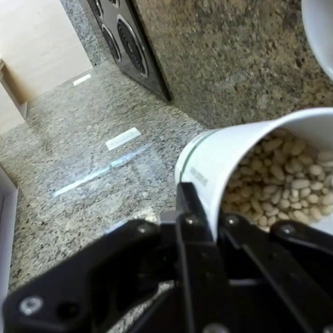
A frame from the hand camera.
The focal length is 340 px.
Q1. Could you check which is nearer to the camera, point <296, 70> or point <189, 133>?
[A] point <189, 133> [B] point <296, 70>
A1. B

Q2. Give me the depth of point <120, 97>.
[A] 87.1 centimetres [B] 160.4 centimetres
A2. B

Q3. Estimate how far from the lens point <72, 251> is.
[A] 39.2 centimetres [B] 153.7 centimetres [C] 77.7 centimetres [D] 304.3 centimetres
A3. C

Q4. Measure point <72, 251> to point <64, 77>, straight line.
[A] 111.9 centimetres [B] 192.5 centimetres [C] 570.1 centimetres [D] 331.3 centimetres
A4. B

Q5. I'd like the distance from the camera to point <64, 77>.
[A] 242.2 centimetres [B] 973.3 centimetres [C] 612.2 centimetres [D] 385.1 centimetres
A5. A

